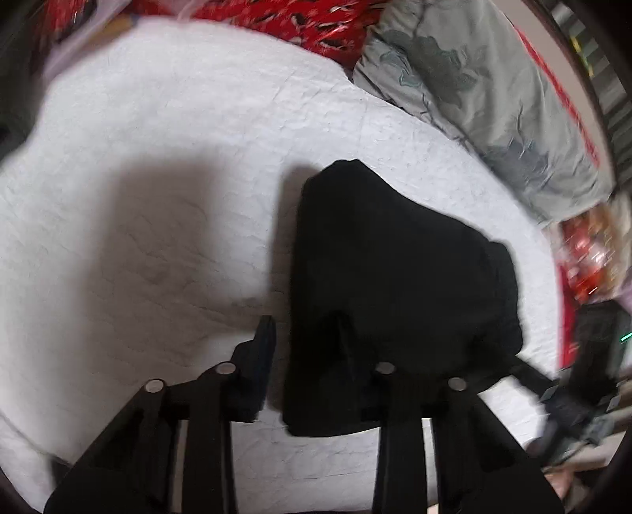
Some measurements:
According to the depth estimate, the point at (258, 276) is 0.127 metres from the camera.
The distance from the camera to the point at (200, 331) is 0.107 metres.
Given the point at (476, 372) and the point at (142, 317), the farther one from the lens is the point at (476, 372).
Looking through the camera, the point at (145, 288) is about 0.103 metres away.
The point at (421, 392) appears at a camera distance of 0.061 metres.
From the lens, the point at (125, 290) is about 0.098 metres away.
